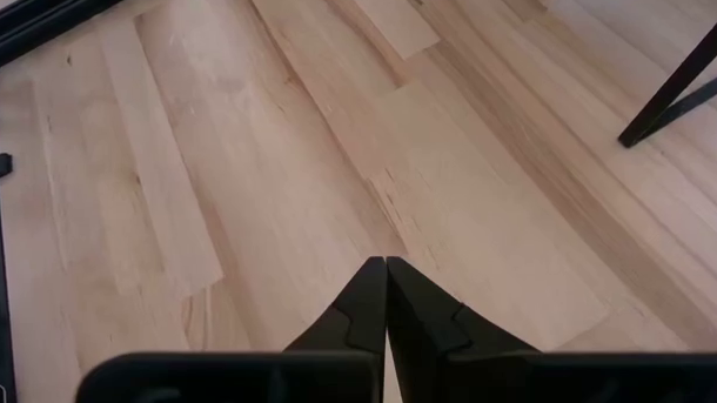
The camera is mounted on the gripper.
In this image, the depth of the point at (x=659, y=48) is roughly 32.4 centimeters.
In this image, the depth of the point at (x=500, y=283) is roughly 27.3 centimeters.
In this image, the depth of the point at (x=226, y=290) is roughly 30.6 centimeters.
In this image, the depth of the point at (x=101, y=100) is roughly 41.9 centimeters.
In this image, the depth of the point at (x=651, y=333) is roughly 24.6 centimeters.
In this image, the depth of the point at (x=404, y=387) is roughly 8.3 centimeters.
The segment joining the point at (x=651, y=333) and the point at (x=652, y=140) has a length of 14.6 centimeters.
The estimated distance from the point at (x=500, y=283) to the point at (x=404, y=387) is 21.2 centimeters.
